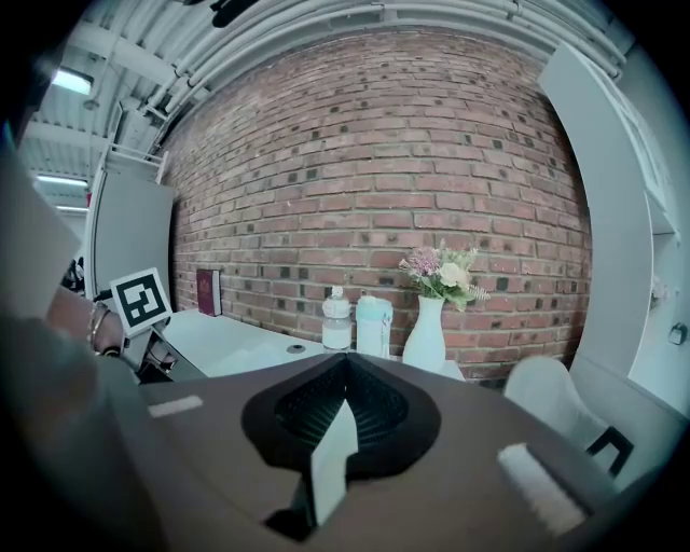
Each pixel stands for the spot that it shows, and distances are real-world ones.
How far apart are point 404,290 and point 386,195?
0.943 feet

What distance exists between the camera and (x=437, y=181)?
0.412 metres

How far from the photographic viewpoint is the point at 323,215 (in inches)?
20.01

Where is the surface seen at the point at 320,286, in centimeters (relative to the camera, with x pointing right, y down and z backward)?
(-9.1, 4.3, -52.6)

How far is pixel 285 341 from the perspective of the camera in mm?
514

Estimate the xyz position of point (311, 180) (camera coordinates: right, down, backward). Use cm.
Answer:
(-13.0, -32.1, -51.3)

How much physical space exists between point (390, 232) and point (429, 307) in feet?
0.788

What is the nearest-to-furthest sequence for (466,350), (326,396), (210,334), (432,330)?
(326,396) < (432,330) < (466,350) < (210,334)

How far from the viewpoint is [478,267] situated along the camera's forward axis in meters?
0.399

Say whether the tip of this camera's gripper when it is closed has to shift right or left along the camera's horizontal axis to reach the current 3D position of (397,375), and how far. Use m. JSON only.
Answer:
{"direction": "right", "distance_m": 0.032}

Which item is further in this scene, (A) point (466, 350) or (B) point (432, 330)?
(A) point (466, 350)

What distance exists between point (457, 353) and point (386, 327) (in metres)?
0.299

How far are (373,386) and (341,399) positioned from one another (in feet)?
0.133

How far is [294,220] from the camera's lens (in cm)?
53.6

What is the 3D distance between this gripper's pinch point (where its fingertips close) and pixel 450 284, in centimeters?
24.8

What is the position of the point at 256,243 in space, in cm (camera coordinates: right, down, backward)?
(-36.6, -11.9, -58.8)

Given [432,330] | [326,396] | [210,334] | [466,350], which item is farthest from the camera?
[210,334]

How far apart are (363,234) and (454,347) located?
44.9 cm

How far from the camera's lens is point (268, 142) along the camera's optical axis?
55.3cm

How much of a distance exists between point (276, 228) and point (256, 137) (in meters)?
0.503

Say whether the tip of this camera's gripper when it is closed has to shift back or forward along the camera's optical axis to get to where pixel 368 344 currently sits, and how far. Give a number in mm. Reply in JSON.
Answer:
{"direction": "forward", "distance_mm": 251}

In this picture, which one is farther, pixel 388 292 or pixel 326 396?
pixel 388 292

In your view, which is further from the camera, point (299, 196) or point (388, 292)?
point (299, 196)

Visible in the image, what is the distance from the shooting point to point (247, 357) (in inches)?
15.47

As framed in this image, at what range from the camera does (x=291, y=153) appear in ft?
1.730

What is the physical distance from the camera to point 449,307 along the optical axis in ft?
1.400

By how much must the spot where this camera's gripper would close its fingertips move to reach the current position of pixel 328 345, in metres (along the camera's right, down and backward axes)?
(-0.047, 0.138, -0.299)
